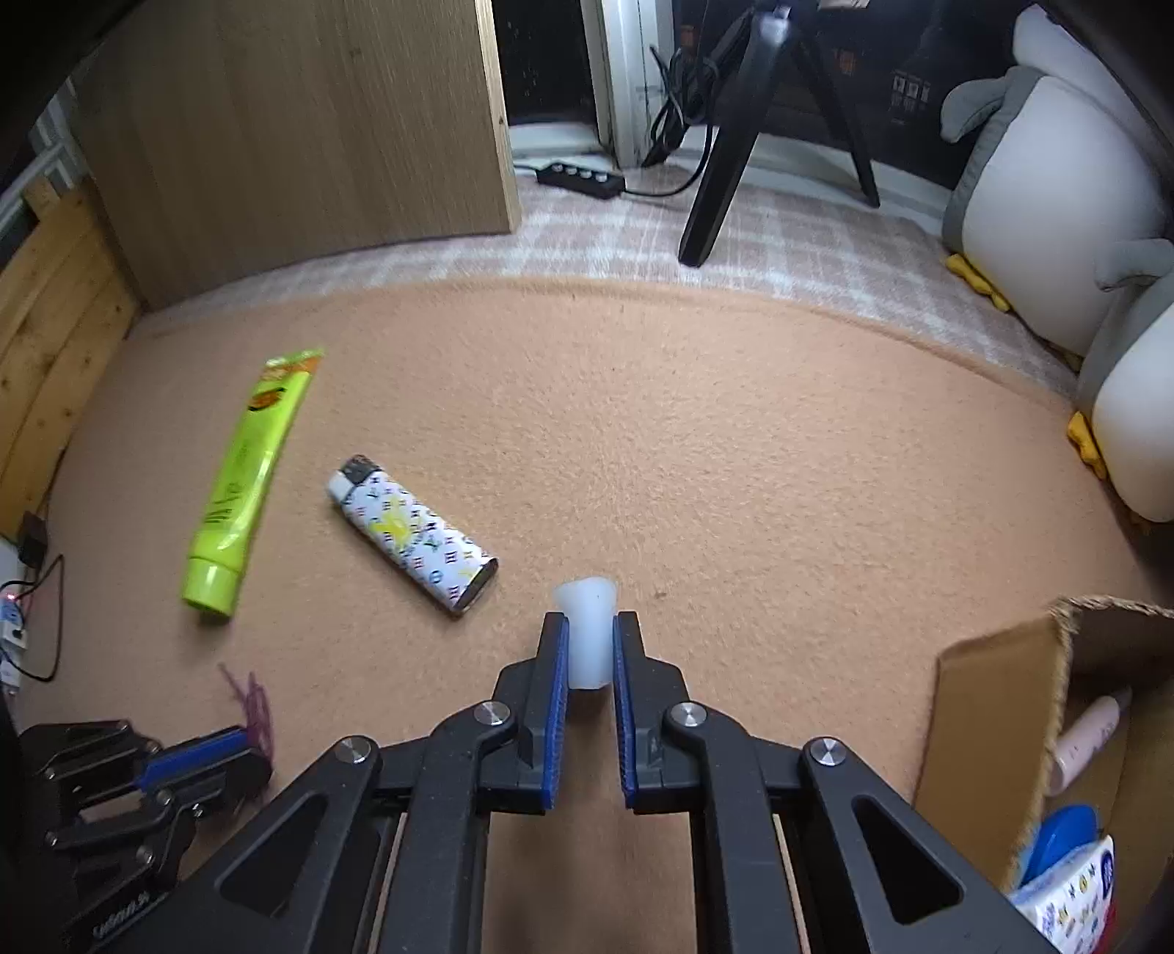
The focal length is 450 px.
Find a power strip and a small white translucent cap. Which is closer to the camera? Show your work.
Power strip: pixel (580, 177), depth ≈ 25.3 cm
Small white translucent cap: pixel (585, 602), depth ≈ 12.6 cm
Compare the depths: 12.6 < 25.3
Answer: small white translucent cap
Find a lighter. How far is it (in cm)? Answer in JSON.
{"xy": [412, 533], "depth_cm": 15.2}
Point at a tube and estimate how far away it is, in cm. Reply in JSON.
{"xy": [246, 478], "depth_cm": 17.2}
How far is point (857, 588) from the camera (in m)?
0.136
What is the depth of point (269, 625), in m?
0.155
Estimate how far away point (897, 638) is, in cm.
12.7
